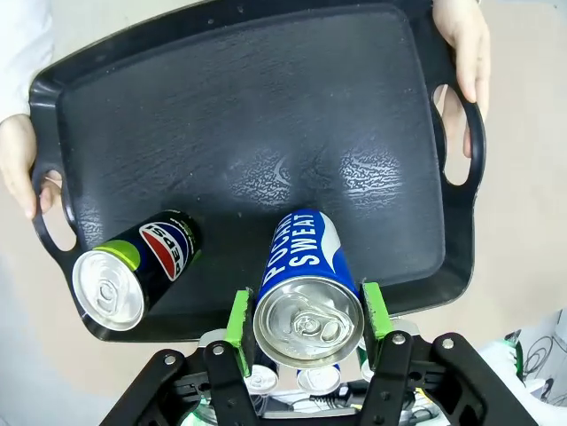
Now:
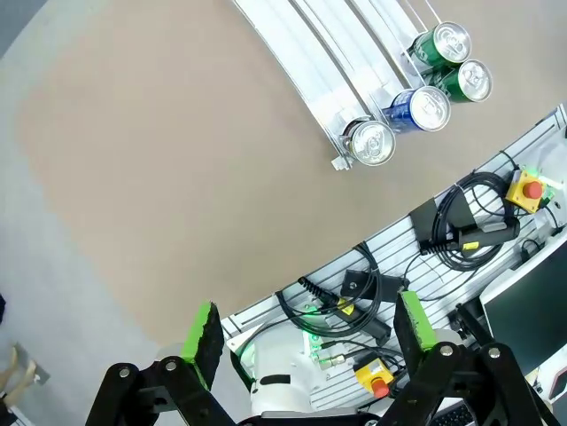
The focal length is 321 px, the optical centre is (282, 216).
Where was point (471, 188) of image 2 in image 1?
hidden
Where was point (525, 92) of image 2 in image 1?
[466, 325]
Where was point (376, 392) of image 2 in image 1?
out of view
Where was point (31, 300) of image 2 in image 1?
out of view
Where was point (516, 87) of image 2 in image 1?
[458, 319]
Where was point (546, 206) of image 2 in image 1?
hidden
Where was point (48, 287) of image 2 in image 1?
out of view
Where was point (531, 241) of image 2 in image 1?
[424, 411]
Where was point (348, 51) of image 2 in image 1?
hidden
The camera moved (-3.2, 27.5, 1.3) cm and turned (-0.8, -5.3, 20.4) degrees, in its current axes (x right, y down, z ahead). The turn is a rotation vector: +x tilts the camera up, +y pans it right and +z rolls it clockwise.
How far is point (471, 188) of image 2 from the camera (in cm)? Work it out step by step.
Same point in image 1: hidden, so can't triangulate
Depth ≈ 62.9 cm
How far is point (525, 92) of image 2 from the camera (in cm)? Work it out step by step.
Same point in image 1: (466, 325)
Lens distortion: too large to triangulate
Depth ≈ 43.0 cm
